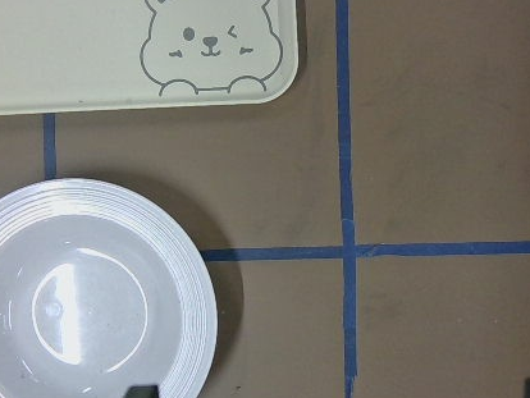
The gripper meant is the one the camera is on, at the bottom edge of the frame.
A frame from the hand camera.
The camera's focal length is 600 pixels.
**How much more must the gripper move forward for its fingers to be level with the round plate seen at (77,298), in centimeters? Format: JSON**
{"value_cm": 31.8}

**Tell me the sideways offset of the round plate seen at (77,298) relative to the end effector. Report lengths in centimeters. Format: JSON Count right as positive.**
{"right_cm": -19.0}

